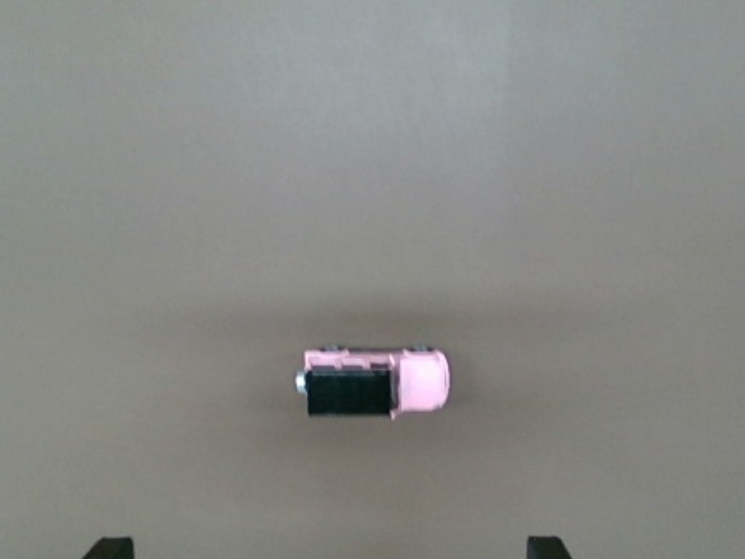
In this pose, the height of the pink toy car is 4.8 cm.
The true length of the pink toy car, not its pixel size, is 13.2 cm.
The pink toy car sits 55.7 cm from the camera.
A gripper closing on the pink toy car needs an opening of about 5.5 cm.
